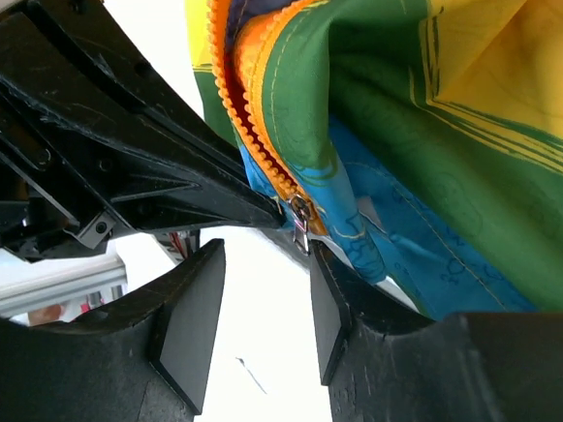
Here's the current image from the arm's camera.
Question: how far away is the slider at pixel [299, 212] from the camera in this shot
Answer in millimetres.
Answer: Roughly 140 millimetres.

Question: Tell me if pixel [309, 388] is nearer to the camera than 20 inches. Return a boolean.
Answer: true

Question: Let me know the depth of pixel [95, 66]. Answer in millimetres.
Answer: About 146 millimetres from the camera.

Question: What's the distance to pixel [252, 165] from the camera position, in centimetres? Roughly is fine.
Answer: It's roughly 14 centimetres from the lens.

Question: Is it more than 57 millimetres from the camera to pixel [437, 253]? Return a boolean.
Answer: true

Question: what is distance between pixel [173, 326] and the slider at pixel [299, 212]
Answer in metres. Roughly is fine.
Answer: It comes to 0.07 metres.

